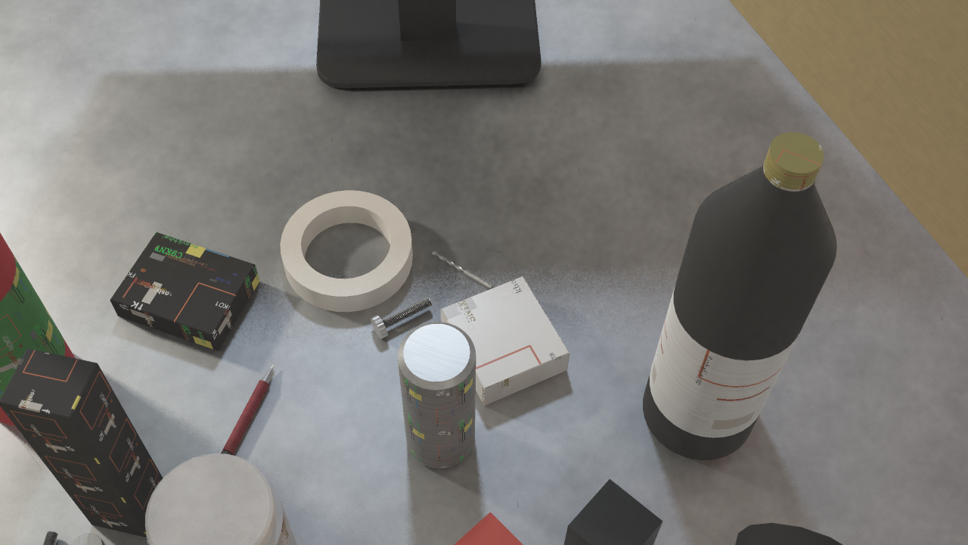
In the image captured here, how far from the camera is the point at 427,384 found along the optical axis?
71.9 cm

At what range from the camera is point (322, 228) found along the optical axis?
950 millimetres

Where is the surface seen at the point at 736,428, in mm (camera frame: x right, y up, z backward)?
(185, -115, -794)

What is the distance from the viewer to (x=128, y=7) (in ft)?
3.640

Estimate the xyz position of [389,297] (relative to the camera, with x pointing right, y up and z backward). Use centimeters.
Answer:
(-8.0, -2.1, -91.4)

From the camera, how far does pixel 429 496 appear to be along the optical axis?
81.5cm

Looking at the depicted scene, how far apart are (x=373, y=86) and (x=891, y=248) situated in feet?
1.640

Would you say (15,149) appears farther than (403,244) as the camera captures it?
Yes

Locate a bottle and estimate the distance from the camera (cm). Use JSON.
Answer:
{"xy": [739, 302], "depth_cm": 65.5}

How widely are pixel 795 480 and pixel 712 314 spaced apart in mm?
218

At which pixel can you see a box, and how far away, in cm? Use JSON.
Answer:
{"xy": [508, 339], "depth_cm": 85.9}

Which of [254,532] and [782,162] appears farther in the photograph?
[254,532]

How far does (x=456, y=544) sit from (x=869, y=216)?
1.599 ft

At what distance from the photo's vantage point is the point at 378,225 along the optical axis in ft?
3.102

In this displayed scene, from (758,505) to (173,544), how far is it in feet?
1.397

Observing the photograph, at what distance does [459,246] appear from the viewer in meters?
0.945

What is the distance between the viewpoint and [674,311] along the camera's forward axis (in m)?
0.730

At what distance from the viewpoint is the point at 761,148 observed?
1.013 meters

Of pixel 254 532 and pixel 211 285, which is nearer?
pixel 254 532
